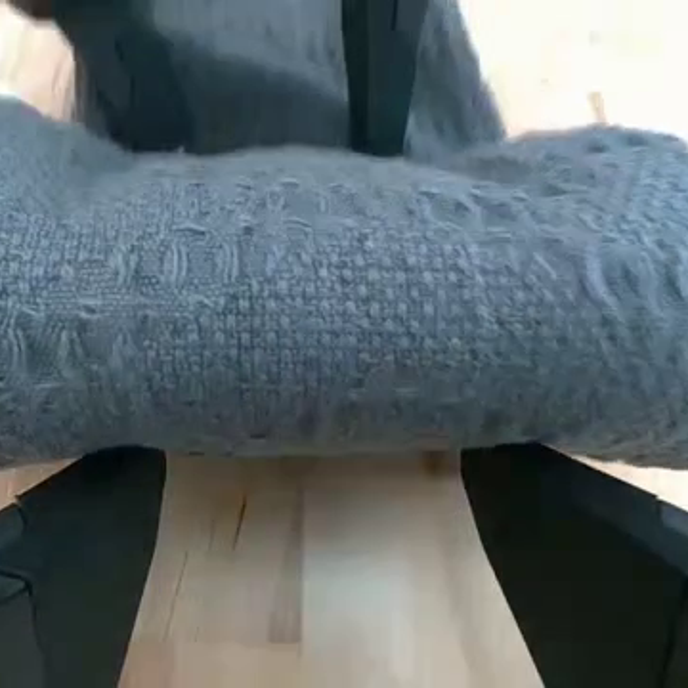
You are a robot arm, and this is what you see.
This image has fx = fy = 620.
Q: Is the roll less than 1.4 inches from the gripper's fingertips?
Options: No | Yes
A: No
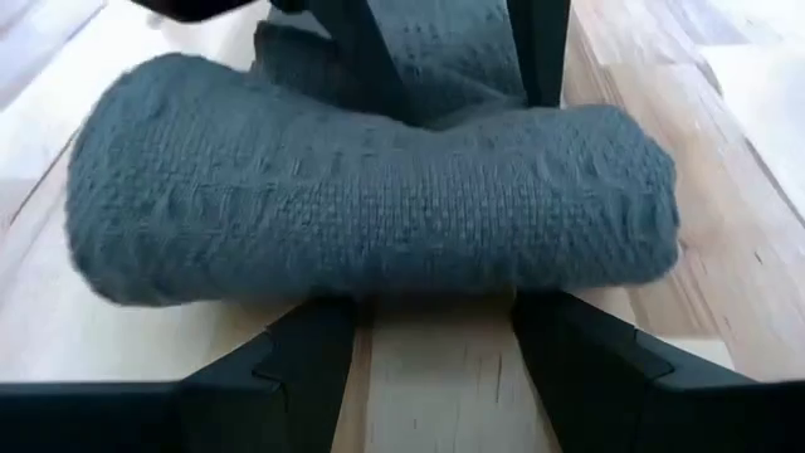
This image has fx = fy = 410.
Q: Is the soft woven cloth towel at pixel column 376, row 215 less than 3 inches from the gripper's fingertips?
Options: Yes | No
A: Yes
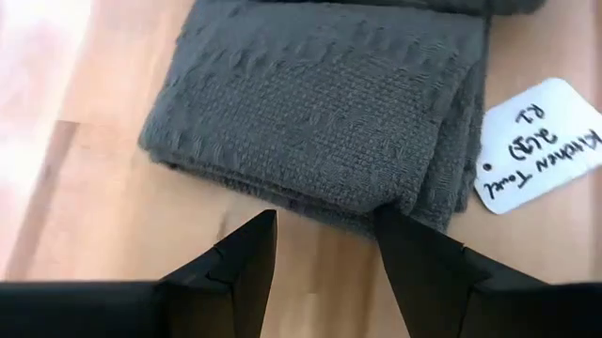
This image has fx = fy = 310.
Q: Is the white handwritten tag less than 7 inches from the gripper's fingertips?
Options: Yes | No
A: Yes
